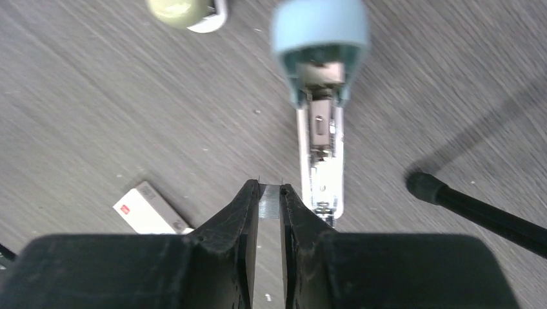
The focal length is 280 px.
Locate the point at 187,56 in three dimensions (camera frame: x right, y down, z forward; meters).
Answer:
(-0.061, -0.069, 0.194)

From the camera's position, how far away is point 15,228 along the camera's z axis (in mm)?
281

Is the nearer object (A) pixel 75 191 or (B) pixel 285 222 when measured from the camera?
(B) pixel 285 222

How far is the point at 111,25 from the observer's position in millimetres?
193

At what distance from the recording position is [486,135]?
187mm

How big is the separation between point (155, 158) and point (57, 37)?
0.111 metres

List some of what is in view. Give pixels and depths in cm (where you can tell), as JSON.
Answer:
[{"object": "staple strip", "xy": [270, 201]}, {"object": "white staple box", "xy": [149, 209], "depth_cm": 22.7}, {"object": "light-blue stapler", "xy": [320, 138], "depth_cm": 16.3}, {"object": "desk", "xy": [97, 96], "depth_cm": 21.4}]

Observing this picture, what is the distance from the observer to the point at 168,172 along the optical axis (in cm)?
23.2

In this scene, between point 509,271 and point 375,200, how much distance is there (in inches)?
5.05

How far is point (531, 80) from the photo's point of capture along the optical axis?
0.563 ft

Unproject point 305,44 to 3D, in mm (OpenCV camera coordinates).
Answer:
(8, -31, 78)

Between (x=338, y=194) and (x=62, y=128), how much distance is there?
231 mm

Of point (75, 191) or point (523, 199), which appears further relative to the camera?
point (75, 191)

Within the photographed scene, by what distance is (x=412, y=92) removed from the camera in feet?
0.601

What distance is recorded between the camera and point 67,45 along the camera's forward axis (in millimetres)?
202

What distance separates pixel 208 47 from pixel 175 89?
4.0cm

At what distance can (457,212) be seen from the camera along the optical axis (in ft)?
0.555

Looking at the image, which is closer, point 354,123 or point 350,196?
point 354,123
